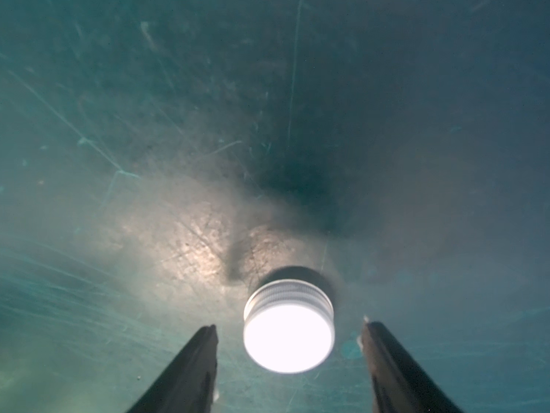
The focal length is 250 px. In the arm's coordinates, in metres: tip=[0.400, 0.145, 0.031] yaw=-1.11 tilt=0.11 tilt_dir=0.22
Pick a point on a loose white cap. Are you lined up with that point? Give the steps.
Loose white cap: at (289, 337)
Spot straight below the gripper: (298, 327)
Gap right in the image ≈ -0.004 m
Gap up in the image ≈ -0.006 m
Image right, in the arm's axes = (cos(yaw), sin(yaw)) = (cos(-1.11), sin(-1.11)) = (0.445, -0.896)
Image up, in the arm's axes = (-sin(yaw), cos(yaw)) = (0.896, 0.445)
Move = gap right · image right + gap up · image up = -0.004 · (0.445, -0.896) + (-0.006) · (0.896, 0.445) = (-0.007, 0.001) m
New position = tip + move = (0.400, 0.145) + (-0.007, 0.001) = (0.393, 0.146) m
Distance to move = √((-0.007)² + 0.001²) = 0.007 m
Lined up (within 0.02 m)? 0.007 < 0.02, so yes
